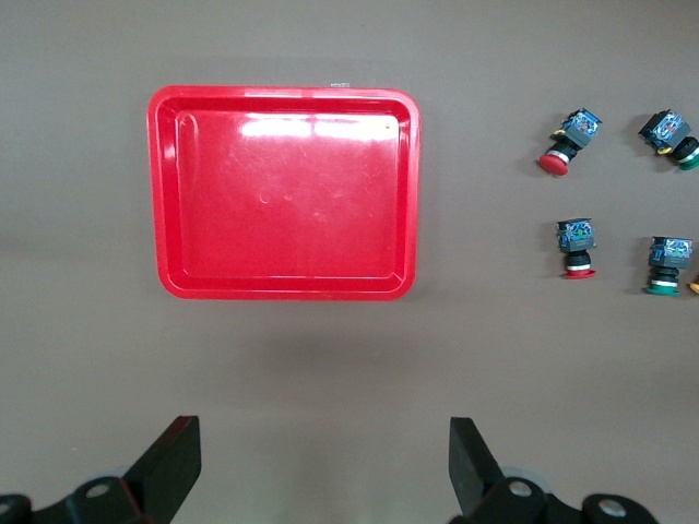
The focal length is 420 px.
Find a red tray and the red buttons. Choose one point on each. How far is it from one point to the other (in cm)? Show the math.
Red tray: pixel (284, 190), depth ≈ 55.3 cm
Red buttons: pixel (569, 141), depth ≈ 52.7 cm
Gap in the image plane ≈ 36.5 cm
Depth gap = 55.3 − 52.7 = 2.6 cm
Total distance = √(gap in the image plane² + depth gap²) = √(36.5² + 2.6²) = 36.6 cm
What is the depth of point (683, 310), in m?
0.60
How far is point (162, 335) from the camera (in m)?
0.59
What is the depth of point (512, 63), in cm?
52.8
